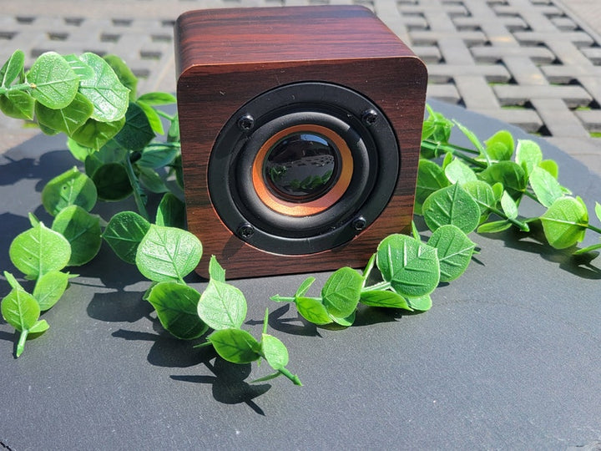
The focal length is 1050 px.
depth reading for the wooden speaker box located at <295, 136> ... 0.270 m
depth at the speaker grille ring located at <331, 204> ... 0.280 m
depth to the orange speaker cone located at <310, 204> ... 0.281 m
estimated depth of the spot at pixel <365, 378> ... 0.251 m
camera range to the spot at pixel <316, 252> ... 0.284 m
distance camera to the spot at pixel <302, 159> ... 0.273 m
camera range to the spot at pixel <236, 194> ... 0.272 m
